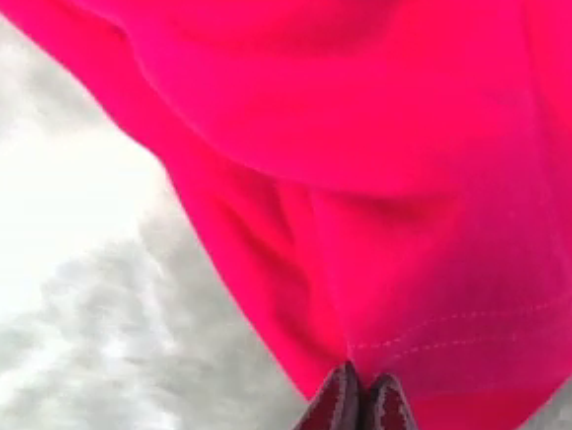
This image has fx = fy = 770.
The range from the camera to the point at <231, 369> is 22.6 centimeters.
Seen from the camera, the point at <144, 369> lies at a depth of 22.6 centimeters.
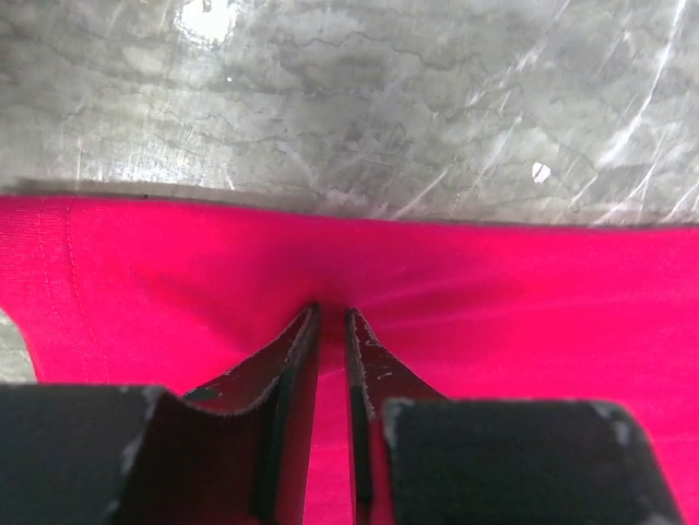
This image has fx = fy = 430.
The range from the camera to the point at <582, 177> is 14.7 centimeters.
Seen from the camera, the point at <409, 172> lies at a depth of 13.7 centimeters.
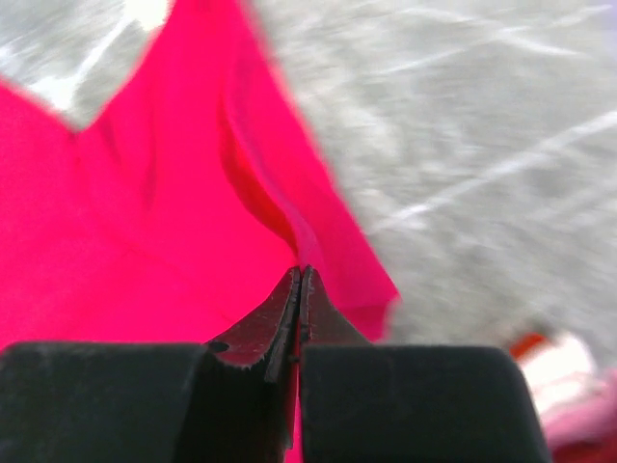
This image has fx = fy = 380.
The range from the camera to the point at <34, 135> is 16.2 centimeters.
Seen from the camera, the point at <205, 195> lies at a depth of 18.9 centimeters.
